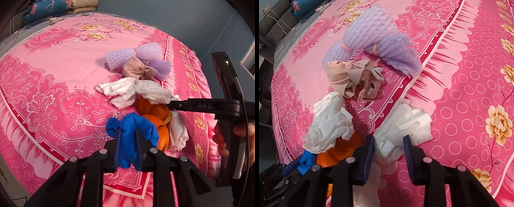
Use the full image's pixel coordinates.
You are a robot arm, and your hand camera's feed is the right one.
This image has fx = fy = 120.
Between the spot at (470, 30) and the crumpled white tissue at (388, 148), the one that comes first in depth is the crumpled white tissue at (388, 148).
Between the spot at (408, 175) and the spot at (324, 98), the one that comes first in depth is the spot at (408, 175).
Between the spot at (318, 85) and the spot at (323, 56), the one that comes first in depth is the spot at (318, 85).
Between the spot at (395, 158) and the spot at (326, 17), the one that comes first in depth is the spot at (395, 158).
